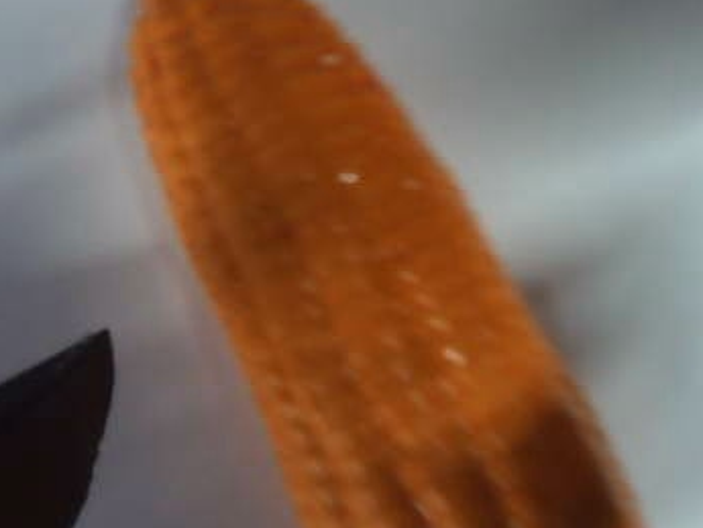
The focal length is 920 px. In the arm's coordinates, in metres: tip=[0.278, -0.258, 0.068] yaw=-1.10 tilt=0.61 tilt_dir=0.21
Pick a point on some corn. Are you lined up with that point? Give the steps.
Corn: at (373, 339)
Spot straight below the gripper: (428, 361)
Gap right in the image: about -0.009 m
Gap up in the image: about 0.002 m
Image right, in the arm's axes = (cos(yaw), sin(yaw)) = (cos(-1.10), sin(-1.10)) = (0.454, -0.891)
Image up, in the arm's axes = (-sin(yaw), cos(yaw)) = (0.891, 0.454)
Move = gap right * image right + gap up * image up = -0.009 * (0.454, -0.891) + 0.002 * (0.891, 0.454) = (-0.002, 0.009) m
New position = tip + move = (0.278, -0.258) + (-0.002, 0.009) = (0.276, -0.249) m
Length of the move = sqrt((-0.002)^2 + 0.009^2) = 0.009 m
Lined up (within 0.02 m)? 0.009 < 0.02, so yes
